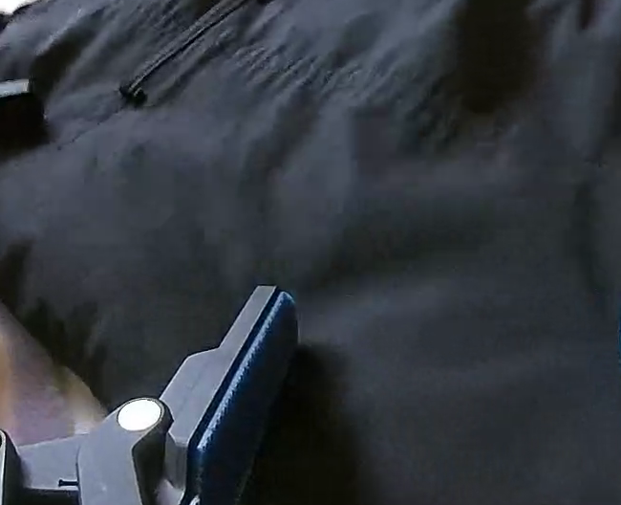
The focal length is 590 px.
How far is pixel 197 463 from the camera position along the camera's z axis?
7.7 centimetres

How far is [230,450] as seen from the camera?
0.284 ft

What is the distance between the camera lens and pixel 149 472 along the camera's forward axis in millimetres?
77

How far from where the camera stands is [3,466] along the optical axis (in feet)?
0.243

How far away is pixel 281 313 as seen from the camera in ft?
0.383

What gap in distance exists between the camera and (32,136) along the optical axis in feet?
0.634
